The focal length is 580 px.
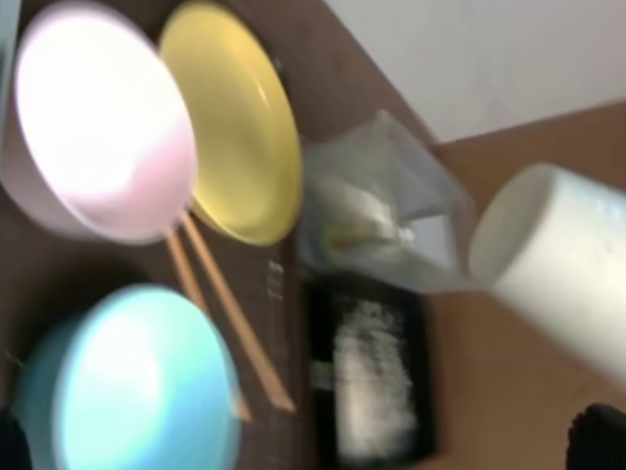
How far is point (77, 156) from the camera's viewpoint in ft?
1.051

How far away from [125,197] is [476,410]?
2.136 ft

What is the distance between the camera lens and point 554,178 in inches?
8.63

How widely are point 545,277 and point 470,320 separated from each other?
2.263 feet

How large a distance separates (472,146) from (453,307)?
0.303 metres

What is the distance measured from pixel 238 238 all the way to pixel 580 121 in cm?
71.6

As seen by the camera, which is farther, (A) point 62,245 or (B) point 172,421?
(B) point 172,421

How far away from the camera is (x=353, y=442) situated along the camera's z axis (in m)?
0.546

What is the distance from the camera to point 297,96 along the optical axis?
0.588 metres

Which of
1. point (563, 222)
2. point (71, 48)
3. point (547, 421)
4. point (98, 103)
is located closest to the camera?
point (563, 222)

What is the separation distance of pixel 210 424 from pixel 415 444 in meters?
0.421

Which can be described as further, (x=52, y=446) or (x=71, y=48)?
(x=71, y=48)

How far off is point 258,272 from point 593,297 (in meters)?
0.294

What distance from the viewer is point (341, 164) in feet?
1.700

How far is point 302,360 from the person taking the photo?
0.494 metres

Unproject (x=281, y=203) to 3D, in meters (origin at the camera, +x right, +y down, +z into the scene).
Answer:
(-0.028, -0.028, 0.497)

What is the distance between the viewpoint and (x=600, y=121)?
0.922 m

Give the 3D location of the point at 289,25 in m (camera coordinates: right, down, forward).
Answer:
(-0.025, -0.219, 0.600)

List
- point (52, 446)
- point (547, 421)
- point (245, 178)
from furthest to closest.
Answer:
point (547, 421) > point (245, 178) > point (52, 446)

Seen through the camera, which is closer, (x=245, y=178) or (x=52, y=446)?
(x=52, y=446)

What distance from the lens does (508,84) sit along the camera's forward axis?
88.4 cm

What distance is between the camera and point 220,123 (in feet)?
1.487

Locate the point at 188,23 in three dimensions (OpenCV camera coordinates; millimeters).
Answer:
(-90, -152, 411)
